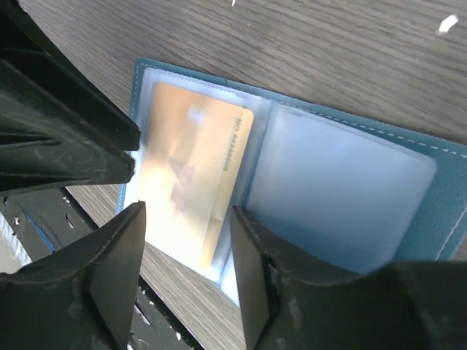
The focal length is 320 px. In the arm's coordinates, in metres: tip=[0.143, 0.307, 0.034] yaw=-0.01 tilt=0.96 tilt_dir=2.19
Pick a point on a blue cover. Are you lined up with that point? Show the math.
Blue cover: at (461, 189)
Spot straight below the gripper: (199, 207)
Error right in the image ≈ 0.099 m
Error up in the image ≈ 0.020 m
Image right, in the arm's axes = (cos(yaw), sin(yaw)) = (cos(-0.01), sin(-0.01)) = (1.000, -0.010)
Image up, in the arm's axes = (-sin(yaw), cos(yaw)) = (0.010, 1.000)
Move = error right × image right + error up × image up = 0.099 × (1.000, -0.010) + 0.020 × (0.010, 1.000) = (0.099, 0.019) m
Goal = tip + move = (0.143, 0.307) + (0.099, 0.019) = (0.242, 0.326) m
Length of the move = √(0.099² + 0.019²) = 0.101 m
Lined up (within 0.02 m)? 0.101 ≥ 0.02, so no
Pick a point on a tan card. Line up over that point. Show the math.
Tan card: at (199, 125)
Spot straight below the gripper: (199, 207)
Error right in the image ≈ -0.001 m
Error up in the image ≈ 0.040 m
Image right, in the arm's axes = (cos(yaw), sin(yaw)) = (cos(-0.01), sin(-0.01)) = (1.000, -0.010)
Image up, in the arm's axes = (-sin(yaw), cos(yaw)) = (0.010, 1.000)
Move = error right × image right + error up × image up = -0.001 × (1.000, -0.010) + 0.040 × (0.010, 1.000) = (-0.001, 0.040) m
Goal = tip + move = (0.143, 0.307) + (-0.001, 0.040) = (0.142, 0.347) m
Length of the move = √((-0.001)² + 0.040²) = 0.040 m
Lined up before the move (within 0.02 m)? 0.040 ≥ 0.02, so no
